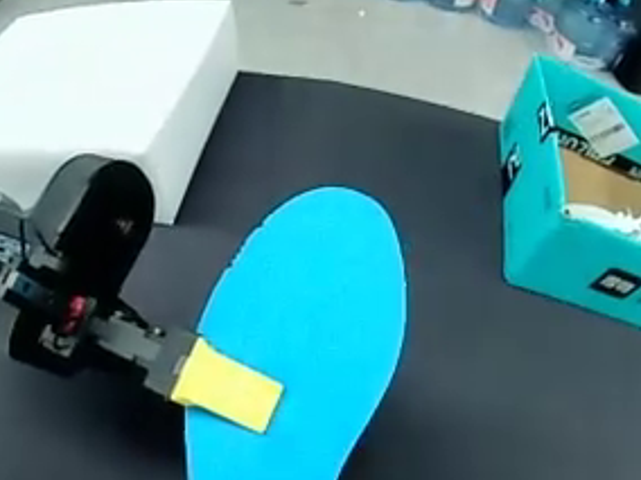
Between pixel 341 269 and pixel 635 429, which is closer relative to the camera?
pixel 341 269

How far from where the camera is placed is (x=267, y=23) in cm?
213.5

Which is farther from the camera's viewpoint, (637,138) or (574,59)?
(574,59)

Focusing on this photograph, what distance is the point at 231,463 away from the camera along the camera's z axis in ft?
0.57

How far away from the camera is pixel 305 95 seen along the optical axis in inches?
27.56

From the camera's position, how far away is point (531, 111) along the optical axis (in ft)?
1.83

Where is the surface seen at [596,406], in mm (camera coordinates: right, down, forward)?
(340, 178, 480)

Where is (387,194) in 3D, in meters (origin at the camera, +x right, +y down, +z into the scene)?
(0.085, -0.060, 0.609)

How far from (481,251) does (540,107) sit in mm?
202

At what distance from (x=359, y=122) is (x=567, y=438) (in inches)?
19.57

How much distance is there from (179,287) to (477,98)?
5.851ft

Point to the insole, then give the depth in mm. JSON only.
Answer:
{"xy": [299, 449], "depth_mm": 177}

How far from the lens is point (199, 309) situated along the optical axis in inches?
19.94

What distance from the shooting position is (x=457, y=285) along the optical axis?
1.796 ft

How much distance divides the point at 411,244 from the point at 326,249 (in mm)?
363

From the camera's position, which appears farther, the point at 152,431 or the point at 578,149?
the point at 578,149

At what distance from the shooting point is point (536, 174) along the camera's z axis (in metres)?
0.51

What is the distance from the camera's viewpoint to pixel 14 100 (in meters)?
0.49
